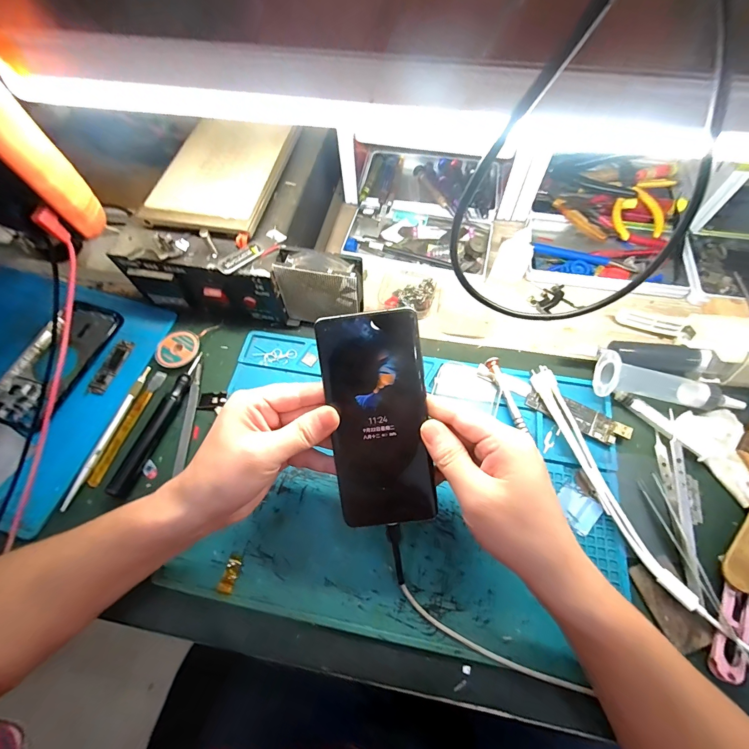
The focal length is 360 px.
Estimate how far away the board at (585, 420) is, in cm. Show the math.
Edges: (529, 393), (628, 440)
Physical size across the line of sight ≈ 10.4 cm
Size in the image = √((628 − 529)² + (440 − 393)²) = 110 px
Depth = focal length × physical size ÷ size in the image = 360 × 10.4 ÷ 110 = 34.0 cm
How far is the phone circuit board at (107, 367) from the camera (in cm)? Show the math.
Edges: (127, 342), (92, 394)
Physical size across the line of sight ≈ 6.8 cm
Size in the image = √((127 − 92)² + (394 − 342)²) = 63 px
Depth = focal length × physical size ÷ size in the image = 360 × 6.8 ÷ 63 = 38.9 cm
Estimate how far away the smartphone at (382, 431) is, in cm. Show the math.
Edges: (364, 312), (393, 524)
Physical size across the line of sight ≈ 15.5 cm
Size in the image = √((393 − 364)² + (524 − 312)²) = 214 px
Depth = focal length × physical size ÷ size in the image = 360 × 15.5 ÷ 214 = 26.1 cm
